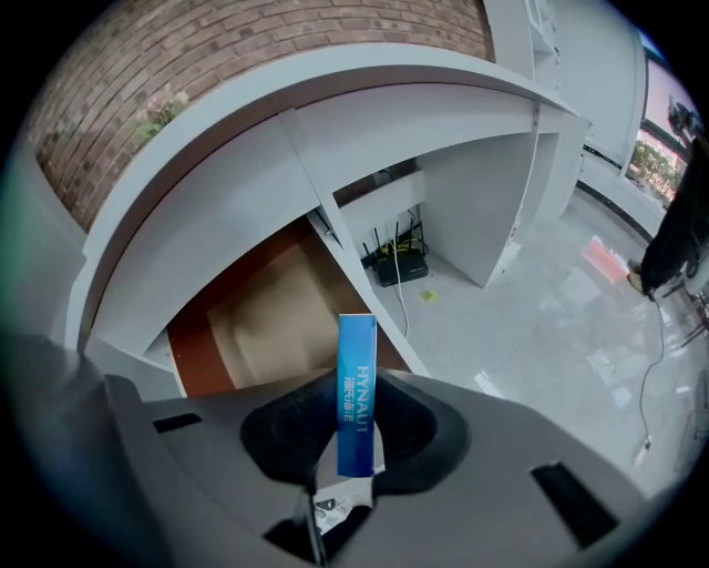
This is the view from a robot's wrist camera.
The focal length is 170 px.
Input: In three-dimensional space, how far apart are pixel column 475, row 363 and pixel column 261, row 361?
Output: They're about 75.0 cm apart.
Input: Quick one: depth of the blue box?
Output: 9.8 cm from the camera.
Input: Please compute the straight-line distance between pixel column 286, row 376 and pixel column 294, row 364.
Output: Somewhere around 2.7 cm.
